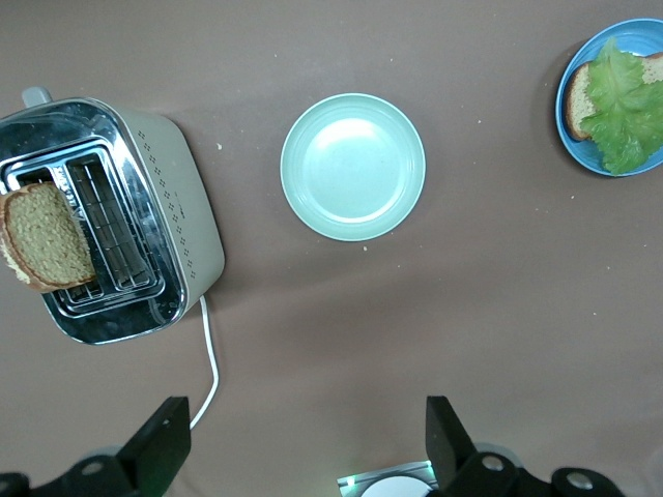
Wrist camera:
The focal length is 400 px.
<question>Up or down, and how much, to bring the fingers in line with the bread slice @ column 45, row 247 in the wrist camera picture in centimetres? Positive means down.</question>
<answer>-4.7</answer>
<question>Is the blue plate @ column 353, row 159 positioned less than 23 centimetres from the arm's fingertips? (Y/N)</question>
<answer>N</answer>
<question>What left-right and up-down translation of the end effector aligns it with the toaster @ column 120, row 163, leaving depth alone in centimetres? Positive means right and down.</question>
<answer>-20.1, -13.0</answer>
<question>What's the z-distance of the bread slice @ column 45, row 247 from the camera in centimetres?</question>
<answer>38.6</answer>
<question>Should the TCP slide left or right to align with the bread slice @ column 45, row 247?</question>
<answer>left</answer>
<question>Along the approach direction, how far is the toaster @ column 120, row 163 past the fingertips in centimetres?</question>
<answer>23.9</answer>
